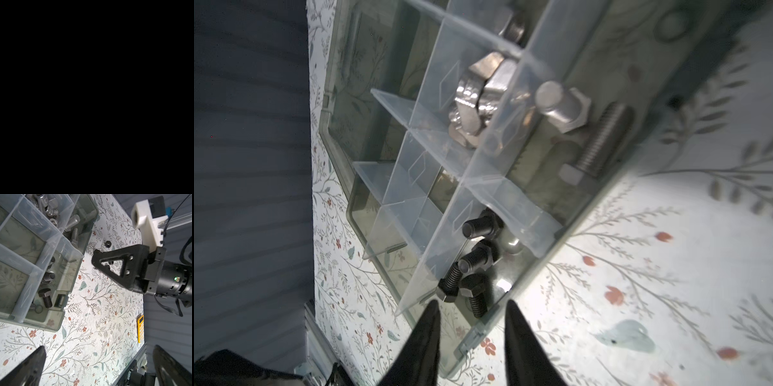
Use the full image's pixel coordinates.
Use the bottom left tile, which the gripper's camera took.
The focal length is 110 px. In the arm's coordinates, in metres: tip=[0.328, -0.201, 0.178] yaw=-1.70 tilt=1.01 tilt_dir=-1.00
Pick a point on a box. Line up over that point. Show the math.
Box: pixel (0, 283)
Going straight down, the gripper lands at: (38, 331)
Error right in the picture ≈ -0.043 m
Error up in the picture ≈ 0.068 m
Picture right, in the arm's axes = (cos(yaw), sin(yaw)) = (cos(-1.70), sin(-1.70)) = (-0.129, -0.992)
Picture up, in the arm's axes = (-sin(yaw), cos(yaw)) = (0.992, -0.129)
Move = error right * picture right + error up * picture up = -0.043 * (-0.129, -0.992) + 0.068 * (0.992, -0.129) = (0.073, 0.034) m
Goal = tip + move = (0.328, -0.201) + (0.073, 0.034) = (0.401, -0.167) m
Length of the move = sqrt(0.073^2 + 0.034^2) = 0.081 m
Lined up to begin with (within 0.02 m)? 0.081 >= 0.02, so no
